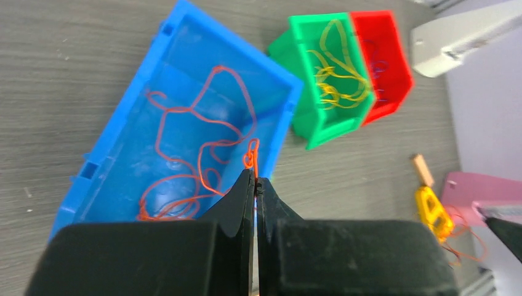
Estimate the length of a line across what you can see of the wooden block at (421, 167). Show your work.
Physical span ≈ 8.0 cm
Endpoints: (415, 155), (430, 187)
Span in the image = √((430 − 415)² + (187 − 155)²) = 35 px
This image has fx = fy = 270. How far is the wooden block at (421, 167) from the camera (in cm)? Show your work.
Depth = focal length × physical span / span in the image = 270 × 8.0 / 35 = 61.7 cm
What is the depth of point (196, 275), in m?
0.03
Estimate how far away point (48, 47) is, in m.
0.28
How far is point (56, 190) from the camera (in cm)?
26.9
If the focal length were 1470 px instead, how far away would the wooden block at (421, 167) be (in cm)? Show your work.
Depth = focal length × physical span / span in the image = 1470 × 8.0 / 35 = 336.0 cm
